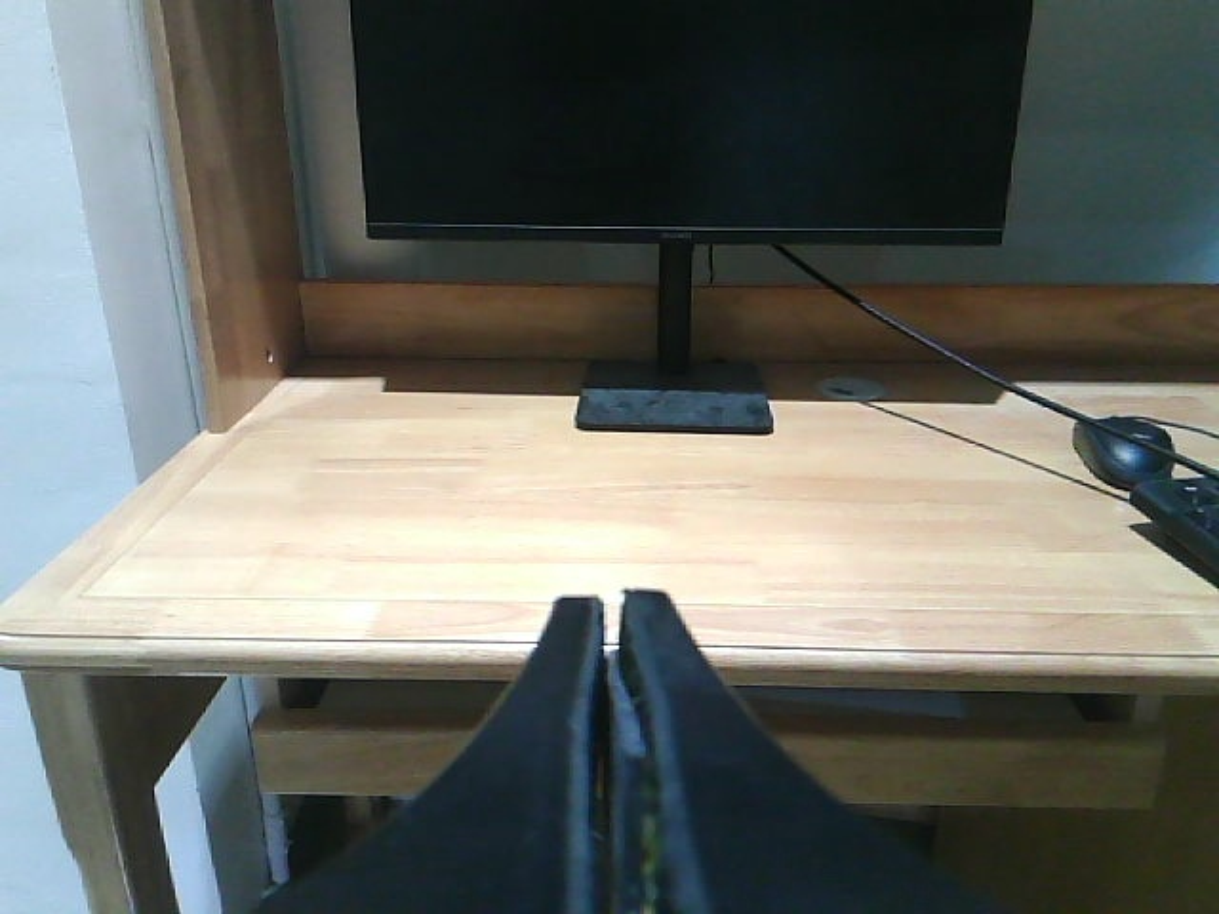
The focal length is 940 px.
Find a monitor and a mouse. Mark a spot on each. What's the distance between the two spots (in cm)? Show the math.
Monitor: at (686, 115), depth ≈ 77.6 cm
Mouse: at (1124, 448), depth ≈ 71.8 cm
Gap in the image plane ≈ 42.2 cm
Depth gap = 77.6 - 71.8 = 5.8 cm
Straight-line distance = √(gap in the image plane² + depth gap²) = √(42.2² + 5.8²) = 42.6 cm
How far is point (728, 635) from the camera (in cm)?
53.3
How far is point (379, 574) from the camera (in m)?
0.591
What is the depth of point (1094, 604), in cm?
56.8
